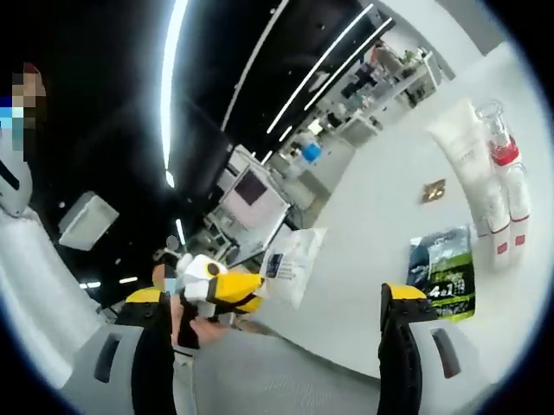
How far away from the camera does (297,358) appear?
0.836 feet

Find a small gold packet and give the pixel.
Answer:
(433,190)

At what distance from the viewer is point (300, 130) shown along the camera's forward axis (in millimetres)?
4859

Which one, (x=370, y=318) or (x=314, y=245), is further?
(x=370, y=318)

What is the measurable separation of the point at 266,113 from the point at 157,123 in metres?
2.958

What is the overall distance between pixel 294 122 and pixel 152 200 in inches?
163.52

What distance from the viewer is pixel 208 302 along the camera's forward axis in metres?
0.173

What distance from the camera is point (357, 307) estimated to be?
26.0 centimetres

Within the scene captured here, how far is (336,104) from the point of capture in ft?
13.505

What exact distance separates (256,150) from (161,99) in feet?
12.356

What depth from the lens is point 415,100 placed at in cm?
240.4

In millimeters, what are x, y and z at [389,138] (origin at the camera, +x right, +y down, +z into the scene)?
(587, -352, 748)

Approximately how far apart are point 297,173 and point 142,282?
16.647 ft

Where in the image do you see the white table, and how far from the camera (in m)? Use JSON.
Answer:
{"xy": [381, 233], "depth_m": 0.362}

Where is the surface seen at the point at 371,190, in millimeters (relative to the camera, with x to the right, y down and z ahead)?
(328, -59, 555)

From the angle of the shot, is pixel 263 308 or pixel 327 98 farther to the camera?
pixel 327 98

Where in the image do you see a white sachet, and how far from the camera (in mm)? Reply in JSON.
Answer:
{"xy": [293, 264], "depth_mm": 133}

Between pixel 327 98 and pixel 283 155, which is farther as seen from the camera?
pixel 283 155

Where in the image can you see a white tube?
[459, 149]

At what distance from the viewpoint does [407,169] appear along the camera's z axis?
0.442 meters

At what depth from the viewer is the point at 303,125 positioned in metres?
4.775
